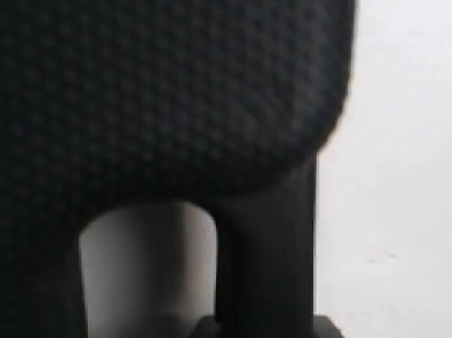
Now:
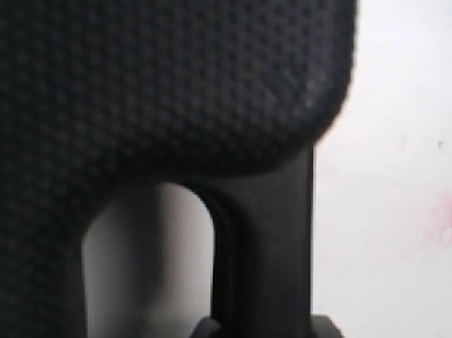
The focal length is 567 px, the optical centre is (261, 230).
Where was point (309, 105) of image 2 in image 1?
moved
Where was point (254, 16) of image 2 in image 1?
moved
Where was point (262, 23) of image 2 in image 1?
moved
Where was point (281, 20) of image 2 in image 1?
moved
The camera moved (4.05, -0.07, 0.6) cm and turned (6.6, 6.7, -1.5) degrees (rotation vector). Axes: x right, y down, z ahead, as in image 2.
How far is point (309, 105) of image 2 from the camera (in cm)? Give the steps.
Match in image 1: it moved, so can't triangulate
Depth ≈ 7.2 cm
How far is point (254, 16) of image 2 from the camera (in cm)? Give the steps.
Match in image 1: it moved, so can't triangulate
Depth ≈ 6.8 cm
